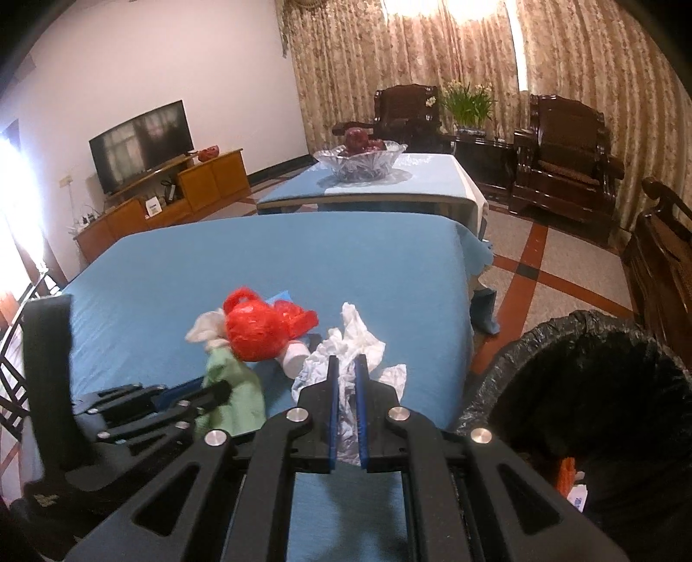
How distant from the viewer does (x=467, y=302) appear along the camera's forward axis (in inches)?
11.13

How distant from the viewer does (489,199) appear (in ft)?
5.680

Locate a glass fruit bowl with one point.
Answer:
(361, 160)

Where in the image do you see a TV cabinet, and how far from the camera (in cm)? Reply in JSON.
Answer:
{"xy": [173, 195], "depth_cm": 233.5}

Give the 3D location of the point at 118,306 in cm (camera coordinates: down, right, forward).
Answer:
(2.3, -43.7, 37.1)

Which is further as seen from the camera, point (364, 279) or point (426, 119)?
point (426, 119)

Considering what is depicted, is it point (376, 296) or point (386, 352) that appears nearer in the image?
point (386, 352)

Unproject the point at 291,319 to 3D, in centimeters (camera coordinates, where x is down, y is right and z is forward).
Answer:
(2.0, -4.5, 21.6)

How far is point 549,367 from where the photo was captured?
17.1 centimetres

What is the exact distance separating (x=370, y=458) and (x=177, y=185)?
10.470 feet

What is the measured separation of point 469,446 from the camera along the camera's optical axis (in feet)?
0.198

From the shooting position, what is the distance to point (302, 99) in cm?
307.6

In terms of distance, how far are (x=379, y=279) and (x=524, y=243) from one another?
1340 mm

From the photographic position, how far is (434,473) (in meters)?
0.051

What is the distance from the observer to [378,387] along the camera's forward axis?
0.318 feet

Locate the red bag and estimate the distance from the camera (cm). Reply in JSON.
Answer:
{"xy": [257, 331], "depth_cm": 19.1}

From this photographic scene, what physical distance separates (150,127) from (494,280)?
10.540 ft

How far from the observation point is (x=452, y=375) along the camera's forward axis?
20.2 cm

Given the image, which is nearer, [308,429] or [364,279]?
[308,429]

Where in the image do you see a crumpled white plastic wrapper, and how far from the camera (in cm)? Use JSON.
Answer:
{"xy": [359, 337], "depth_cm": 13.7}

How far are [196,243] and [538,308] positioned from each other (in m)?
1.153

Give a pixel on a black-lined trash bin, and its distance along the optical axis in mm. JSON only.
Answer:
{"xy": [498, 368], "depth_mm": 164}
